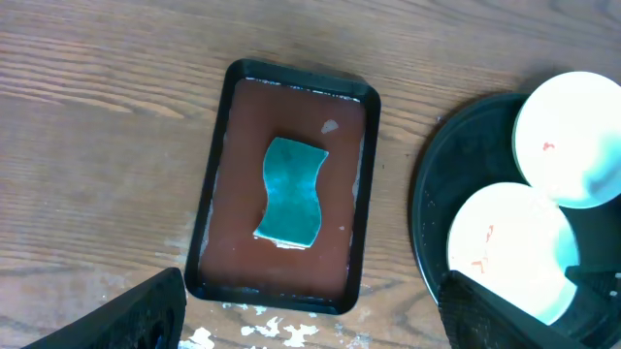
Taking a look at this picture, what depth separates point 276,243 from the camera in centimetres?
37.1

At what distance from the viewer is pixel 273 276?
0.365 m

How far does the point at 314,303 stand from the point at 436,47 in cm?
38.8

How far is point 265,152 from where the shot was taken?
38.6 cm

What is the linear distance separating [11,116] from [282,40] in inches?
12.96

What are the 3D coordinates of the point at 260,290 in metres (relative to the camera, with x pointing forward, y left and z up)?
(0.361, 0.060, -0.132)

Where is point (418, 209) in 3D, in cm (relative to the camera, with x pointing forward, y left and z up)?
(40.1, -13.5, -4.5)

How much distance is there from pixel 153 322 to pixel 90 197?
347 millimetres

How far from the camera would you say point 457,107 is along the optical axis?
44.3 cm

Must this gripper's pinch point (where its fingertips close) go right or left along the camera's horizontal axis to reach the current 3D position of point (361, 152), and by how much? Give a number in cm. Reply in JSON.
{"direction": "right", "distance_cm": 6.3}

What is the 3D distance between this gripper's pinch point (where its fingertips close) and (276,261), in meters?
0.284

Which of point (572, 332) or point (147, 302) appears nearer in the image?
point (147, 302)

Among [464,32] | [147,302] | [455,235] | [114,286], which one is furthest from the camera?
[464,32]

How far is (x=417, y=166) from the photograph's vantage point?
16.53 inches

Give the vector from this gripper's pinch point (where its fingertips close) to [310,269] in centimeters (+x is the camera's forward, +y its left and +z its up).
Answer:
(27.7, 0.2, -7.8)

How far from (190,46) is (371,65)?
23.8 centimetres

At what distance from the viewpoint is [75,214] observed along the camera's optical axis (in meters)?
0.348

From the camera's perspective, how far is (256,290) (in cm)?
36.1

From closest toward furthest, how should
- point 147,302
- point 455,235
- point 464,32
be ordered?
point 147,302, point 455,235, point 464,32

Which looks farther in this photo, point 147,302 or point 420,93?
point 420,93

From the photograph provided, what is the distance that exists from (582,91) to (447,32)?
0.204m

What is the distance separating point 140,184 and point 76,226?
0.080m

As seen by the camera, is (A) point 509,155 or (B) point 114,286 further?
(A) point 509,155

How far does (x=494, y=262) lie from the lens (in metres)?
0.408

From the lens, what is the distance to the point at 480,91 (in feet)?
1.484

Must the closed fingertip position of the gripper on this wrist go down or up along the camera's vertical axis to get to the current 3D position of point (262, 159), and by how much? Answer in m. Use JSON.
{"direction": "up", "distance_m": 0.052}

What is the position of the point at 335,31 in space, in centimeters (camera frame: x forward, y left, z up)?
(43.1, -3.1, 19.7)
